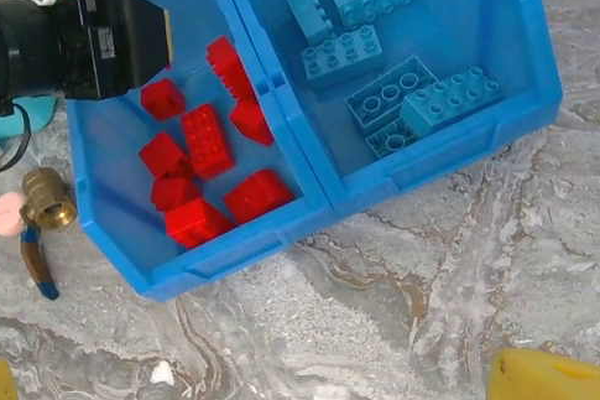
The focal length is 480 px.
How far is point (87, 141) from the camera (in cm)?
35.9
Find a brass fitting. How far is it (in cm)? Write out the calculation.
Location: (51, 211)
Edges: (29, 172), (56, 228)
Size in the image = √((56 - 29)² + (228 - 172)²) = 62 px
Physical size ≈ 6.2 cm
Depth = focal length · physical size / size in the image = 480 · 6.2 / 62 = 48.0 cm
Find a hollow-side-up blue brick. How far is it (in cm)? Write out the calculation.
Location: (350, 56)
Edges: (306, 70), (380, 45)
Size in the image = √((380 - 306)² + (70 - 45)²) = 78 px
Physical size ≈ 6.2 cm
Depth = focal length · physical size / size in the image = 480 · 6.2 / 78 = 38.2 cm
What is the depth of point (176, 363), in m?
0.38
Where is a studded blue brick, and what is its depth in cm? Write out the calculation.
Location: (438, 105)
Edges: (405, 121), (490, 80)
Size in the image = √((490 - 405)² + (121 - 80)²) = 94 px
Physical size ≈ 6.4 cm
Depth = focal length · physical size / size in the image = 480 · 6.4 / 94 = 32.7 cm
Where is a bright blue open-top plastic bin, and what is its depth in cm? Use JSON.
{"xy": [474, 14], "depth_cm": 32.2}
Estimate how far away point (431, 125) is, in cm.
32.1
